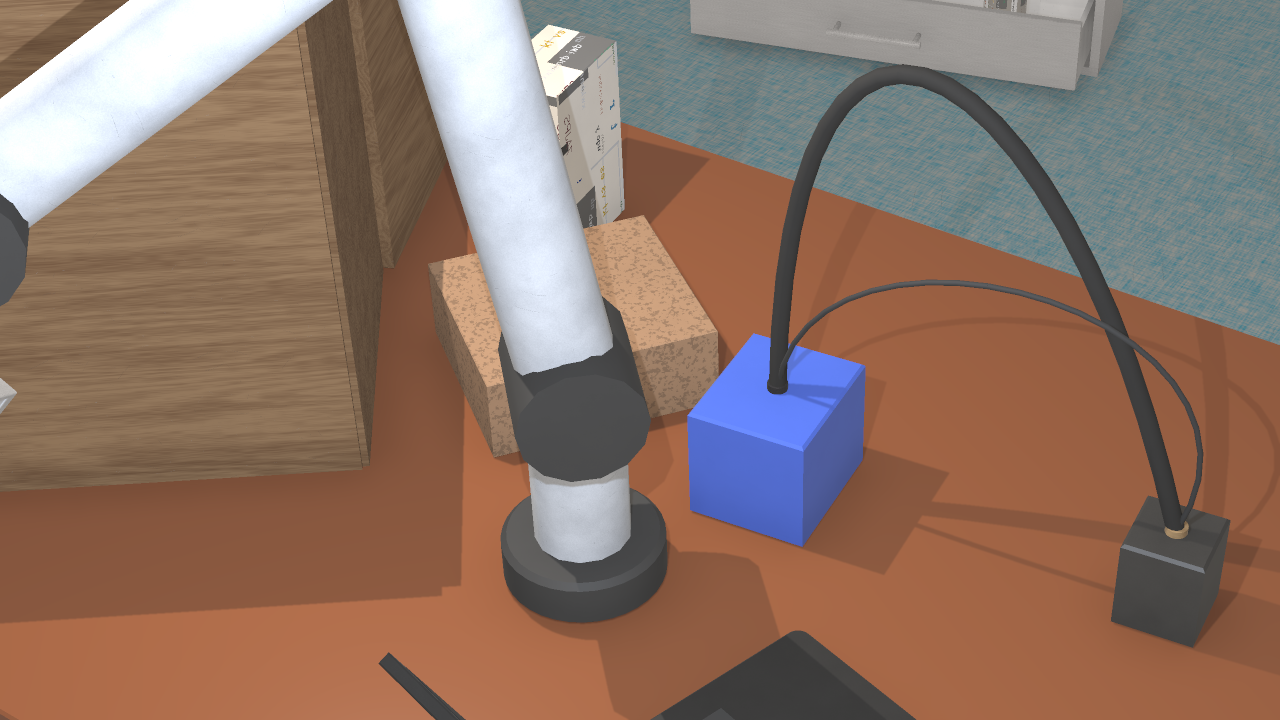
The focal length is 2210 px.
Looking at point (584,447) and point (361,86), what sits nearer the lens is point (584,447).
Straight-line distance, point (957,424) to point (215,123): 56 centimeters.
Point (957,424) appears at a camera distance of 156 centimeters.
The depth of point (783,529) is 146 centimeters.
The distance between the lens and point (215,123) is 137 centimeters.
